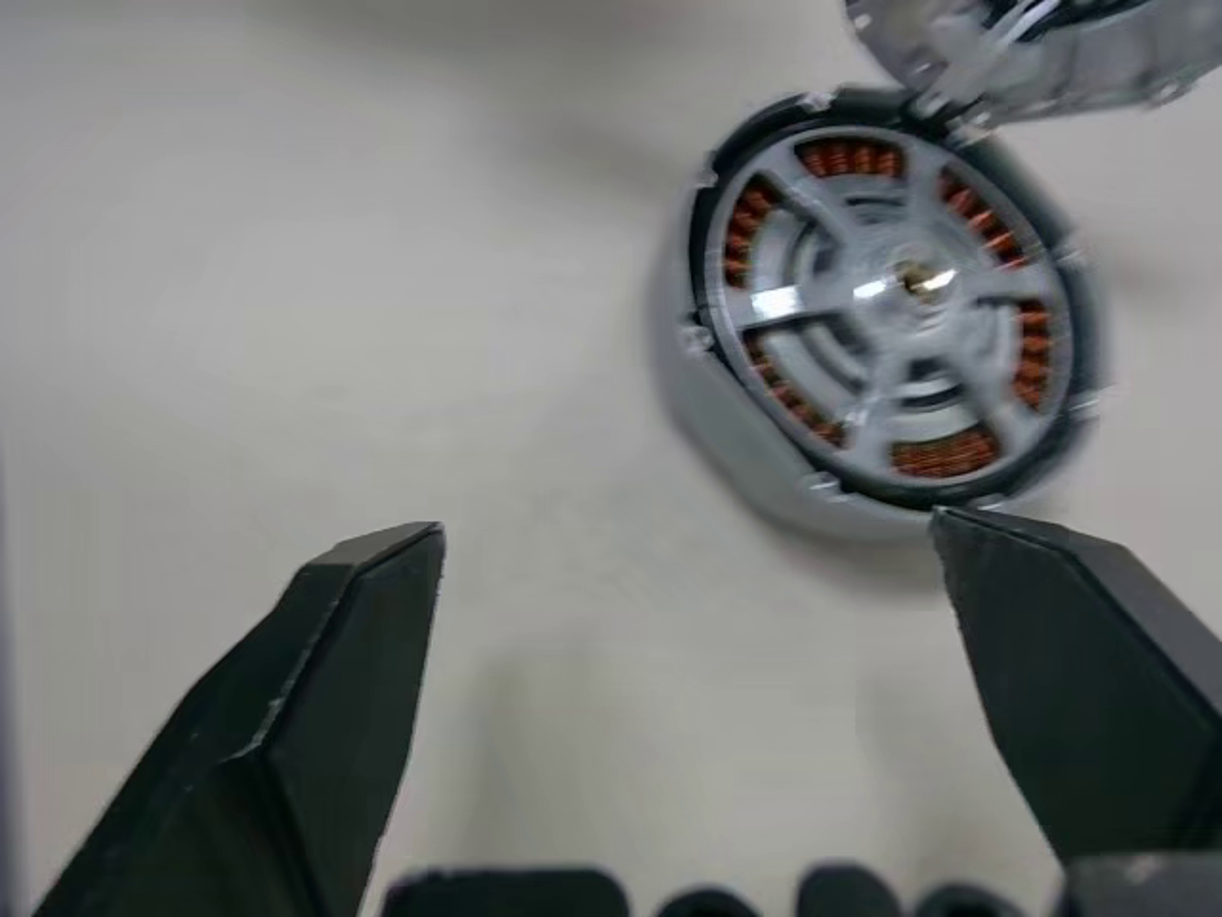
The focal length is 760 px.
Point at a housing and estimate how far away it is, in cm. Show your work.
Location: (734, 447)
Edges: (720, 149), (1028, 496)
Size in pixels = √((1028 − 720)² + (496 − 149)²) = 464 px
Actual size ≈ 9.2 cm
Distance from the camera = focal length × actual size / size in pixels = 760 × 9.2 / 464 = 15.1 cm
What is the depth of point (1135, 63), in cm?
14.7
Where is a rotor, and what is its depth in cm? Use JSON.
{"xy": [881, 304], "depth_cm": 15.2}
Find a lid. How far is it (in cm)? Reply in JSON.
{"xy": [993, 50], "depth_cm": 15.0}
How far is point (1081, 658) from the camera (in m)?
0.072
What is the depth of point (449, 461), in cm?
15.3
